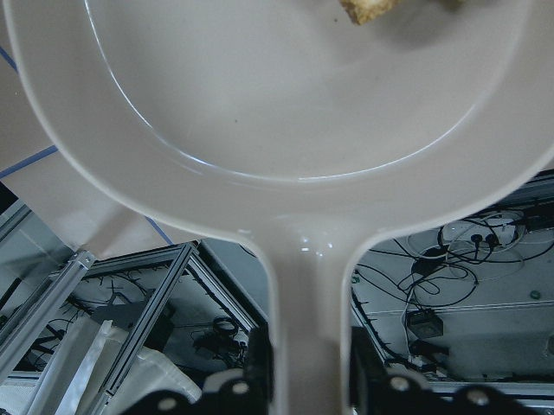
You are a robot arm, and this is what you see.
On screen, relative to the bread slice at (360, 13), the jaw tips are lower.
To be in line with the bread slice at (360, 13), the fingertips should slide 0.9 inches right.
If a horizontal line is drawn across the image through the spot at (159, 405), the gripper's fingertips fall above it.
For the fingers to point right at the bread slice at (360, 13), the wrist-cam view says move up.
